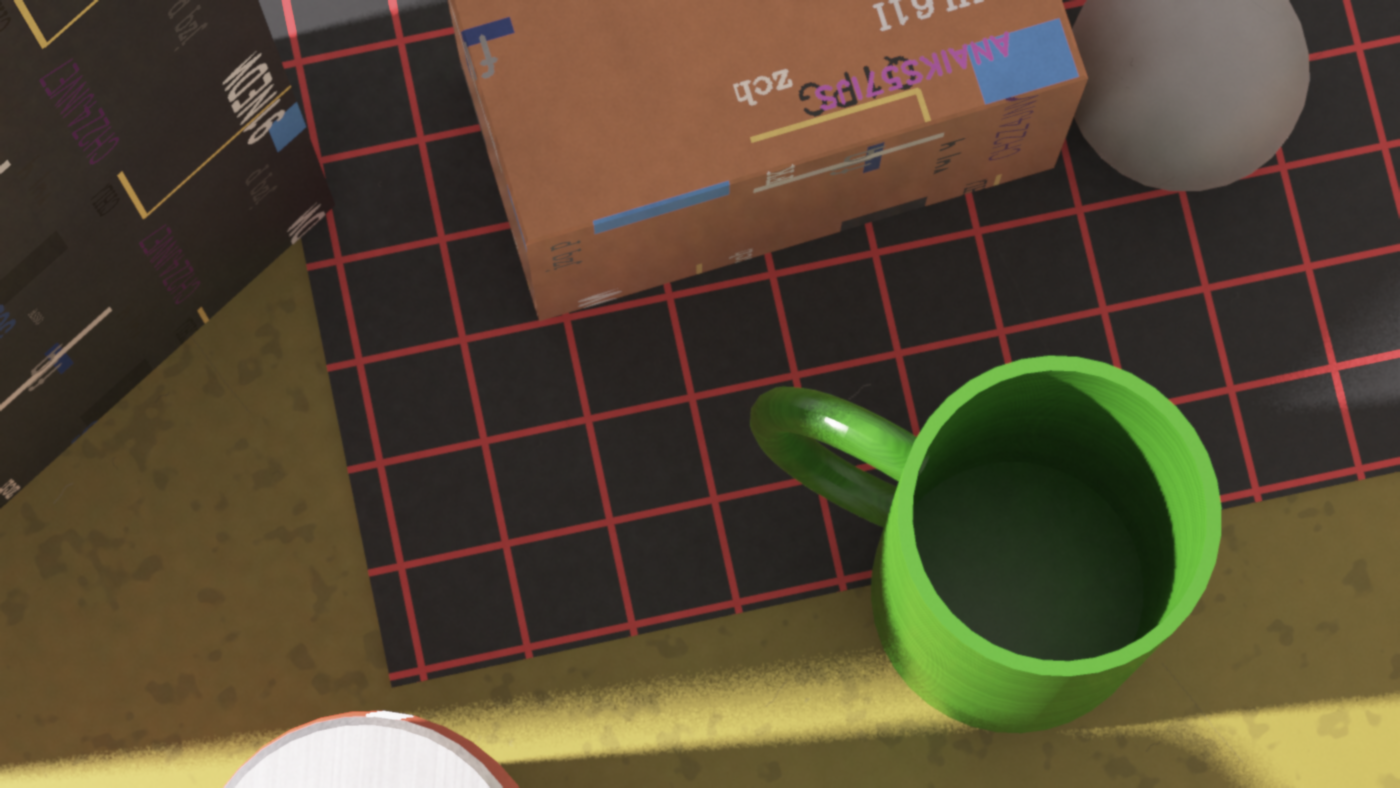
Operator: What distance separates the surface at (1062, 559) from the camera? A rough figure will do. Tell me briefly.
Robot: 89 cm or so.
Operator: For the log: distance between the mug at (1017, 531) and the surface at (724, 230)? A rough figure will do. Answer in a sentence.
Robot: It comes to 10 cm.
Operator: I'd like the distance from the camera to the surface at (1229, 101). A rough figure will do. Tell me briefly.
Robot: 86 cm, roughly.
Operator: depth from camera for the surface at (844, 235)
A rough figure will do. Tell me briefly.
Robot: Looks like 91 cm.
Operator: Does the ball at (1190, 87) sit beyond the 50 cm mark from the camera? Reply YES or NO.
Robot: YES
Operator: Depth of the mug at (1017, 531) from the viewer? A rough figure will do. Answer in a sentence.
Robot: The depth is 89 cm.
